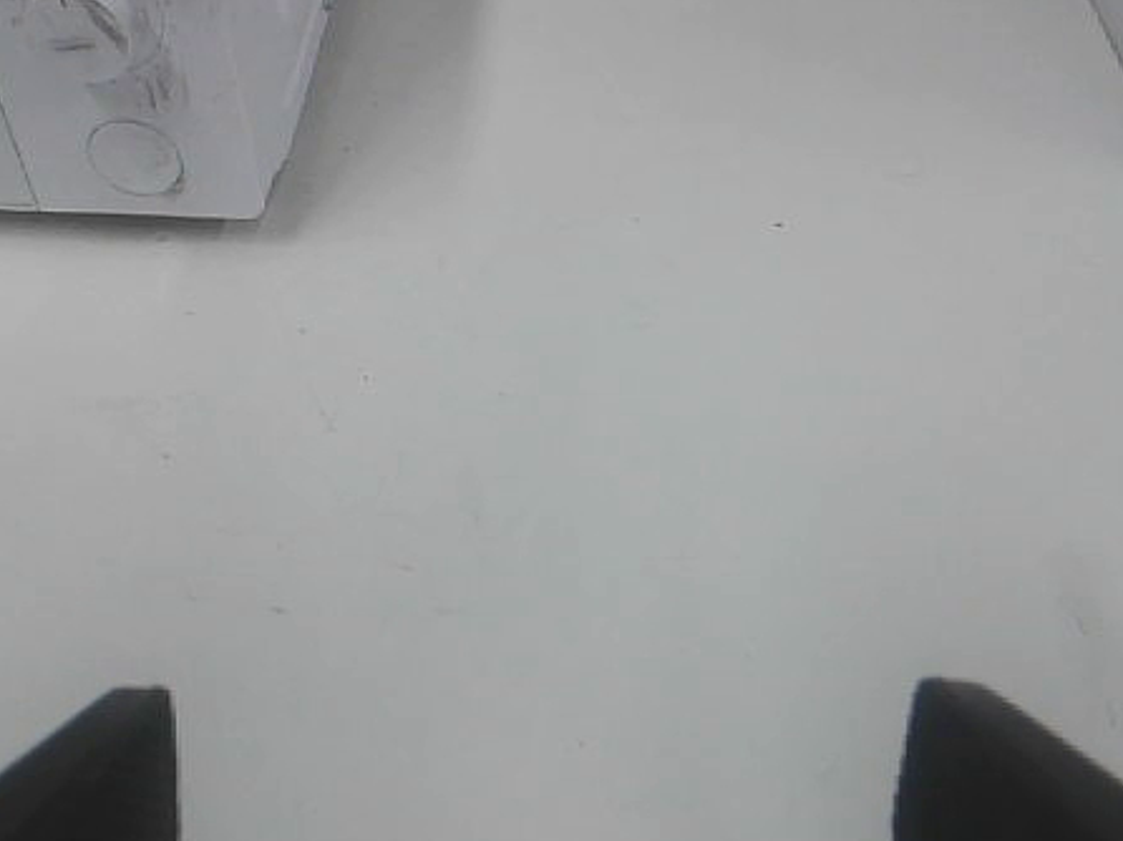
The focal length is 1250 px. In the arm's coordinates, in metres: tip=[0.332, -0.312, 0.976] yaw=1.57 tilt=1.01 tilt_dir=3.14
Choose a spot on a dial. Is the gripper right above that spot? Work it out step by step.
Dial: at (89, 16)
Where the gripper would land: below the image
Offset right in the image ≈ -0.147 m
Offset up in the image ≈ 0.333 m
Image right, in the arm's axes = (cos(yaw), sin(yaw)) = (cos(1.57), sin(1.57)) = (0.001, 1.000)
Image up, in the arm's axes = (-sin(yaw), cos(yaw)) = (-1.000, 0.001)
Move = offset right × image right + offset up × image up = -0.147 × (0.001, 1.000) + 0.333 × (-1.000, 0.001) = (-0.333, -0.147) m
New position = tip + move = (0.332, -0.312) + (-0.333, -0.147) = (-0.001, -0.459) m
Length of the move = √((-0.333)² + (-0.147)²) = 0.364 m
Lined up (within 0.02 m)? 0.364 ≥ 0.02, so no
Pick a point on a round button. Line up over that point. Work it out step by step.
Round button: at (132, 157)
Where the gripper would land: below the image
Offset right in the image ≈ -0.151 m
Offset up in the image ≈ 0.346 m
Image right, in the arm's axes = (cos(yaw), sin(yaw)) = (cos(1.57), sin(1.57)) = (0.001, 1.000)
Image up, in the arm's axes = (-sin(yaw), cos(yaw)) = (-1.000, 0.001)
Move = offset right × image right + offset up × image up = -0.151 × (0.001, 1.000) + 0.346 × (-1.000, 0.001) = (-0.346, -0.151) m
New position = tip + move = (0.332, -0.312) + (-0.346, -0.151) = (-0.014, -0.463) m
Length of the move = √((-0.346)² + (-0.151)²) = 0.378 m
Already lined up (within 0.02 m)? 0.378 ≥ 0.02, so no
